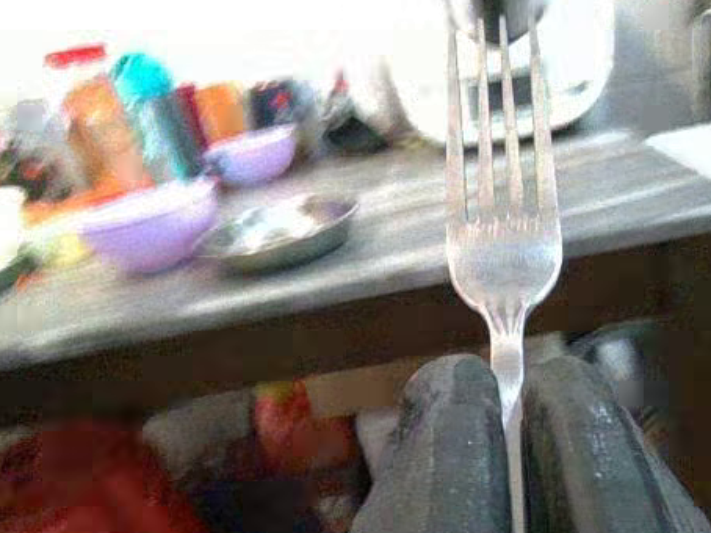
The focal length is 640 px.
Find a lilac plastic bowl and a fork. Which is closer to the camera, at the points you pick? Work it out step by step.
Lilac plastic bowl: at (163, 218), depth ~ 58.9 cm
Fork: at (503, 254), depth ~ 12.4 cm
Depths: 12.4 < 58.9
Answer: fork
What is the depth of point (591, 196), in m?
0.567
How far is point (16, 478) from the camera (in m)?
0.856
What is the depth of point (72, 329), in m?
0.525
